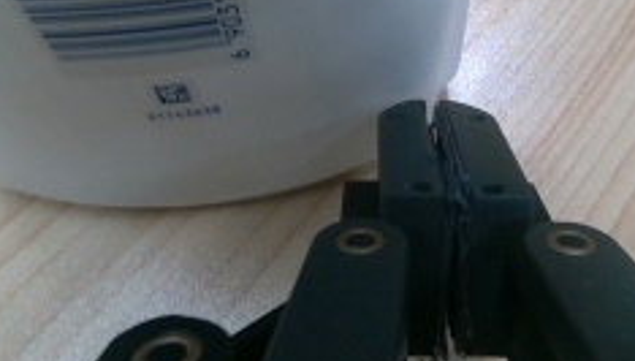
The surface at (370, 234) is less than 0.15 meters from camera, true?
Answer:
Yes
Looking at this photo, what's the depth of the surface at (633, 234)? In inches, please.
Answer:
4.5 inches
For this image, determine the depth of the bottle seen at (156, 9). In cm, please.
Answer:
7.9 centimeters
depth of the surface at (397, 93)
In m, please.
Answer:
0.097 meters
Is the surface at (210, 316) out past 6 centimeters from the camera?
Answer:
Yes
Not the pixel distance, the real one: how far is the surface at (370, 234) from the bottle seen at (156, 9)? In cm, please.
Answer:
4.0 centimeters
